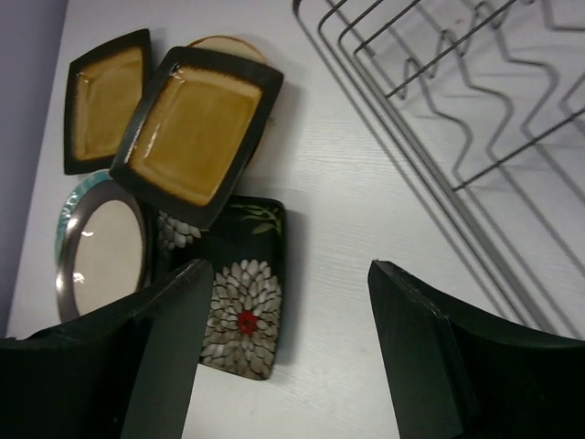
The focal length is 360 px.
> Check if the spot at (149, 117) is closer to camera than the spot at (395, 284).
no
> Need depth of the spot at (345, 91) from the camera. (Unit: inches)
15.1 inches
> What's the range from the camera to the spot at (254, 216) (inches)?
15.8 inches
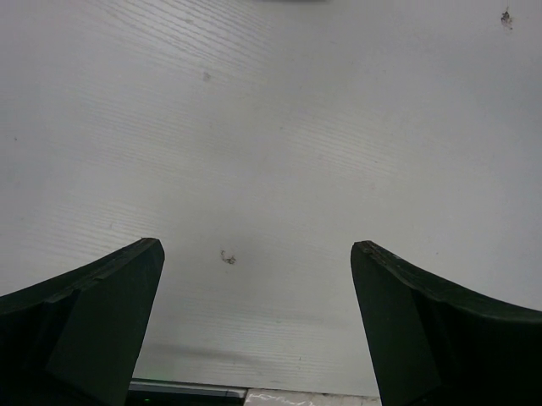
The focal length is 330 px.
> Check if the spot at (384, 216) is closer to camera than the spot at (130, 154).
no
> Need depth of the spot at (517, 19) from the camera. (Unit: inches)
12.6 inches
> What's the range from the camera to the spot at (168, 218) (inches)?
11.3 inches
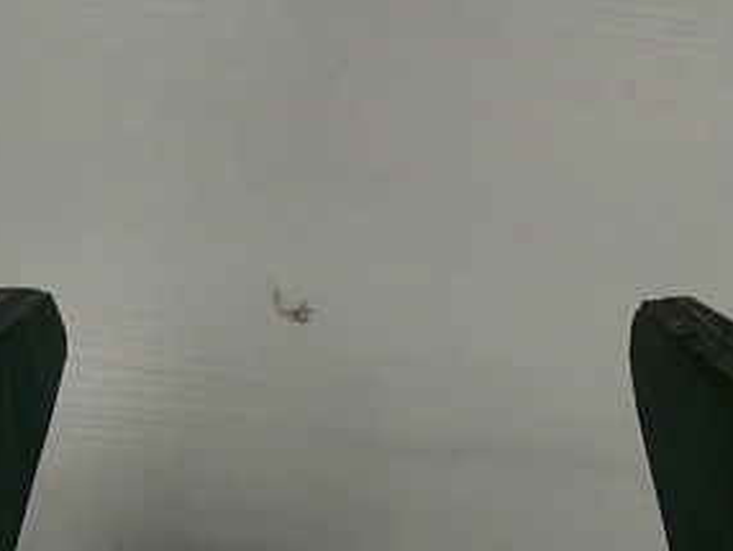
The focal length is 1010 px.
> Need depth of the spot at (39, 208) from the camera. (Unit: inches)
14.6 inches
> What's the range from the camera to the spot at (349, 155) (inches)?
15.0 inches
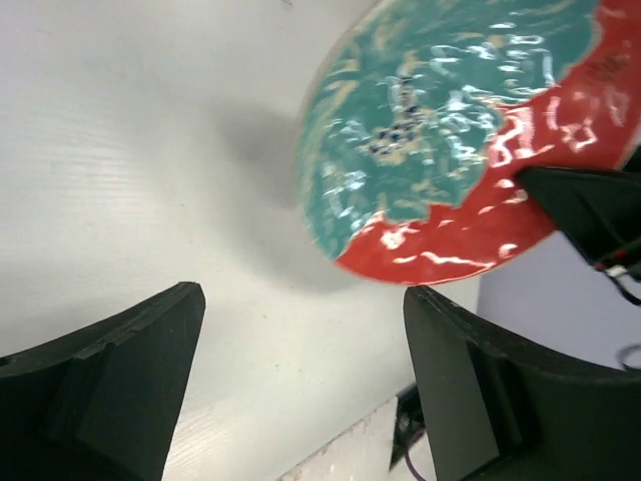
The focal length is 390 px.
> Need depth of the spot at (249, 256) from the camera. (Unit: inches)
12.3 inches
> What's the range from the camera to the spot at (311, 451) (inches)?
16.6 inches
